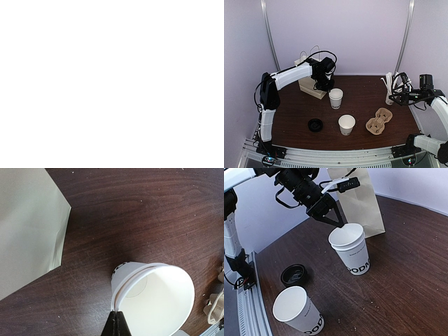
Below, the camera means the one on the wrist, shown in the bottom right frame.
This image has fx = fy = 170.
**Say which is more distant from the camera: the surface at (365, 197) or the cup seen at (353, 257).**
The surface at (365, 197)

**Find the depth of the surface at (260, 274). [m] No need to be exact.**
0.67 m

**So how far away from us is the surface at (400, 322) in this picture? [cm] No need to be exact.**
31 cm

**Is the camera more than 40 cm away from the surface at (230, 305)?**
Yes

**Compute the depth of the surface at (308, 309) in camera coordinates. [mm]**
317 mm

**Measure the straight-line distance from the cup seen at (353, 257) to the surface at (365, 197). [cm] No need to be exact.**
20 cm

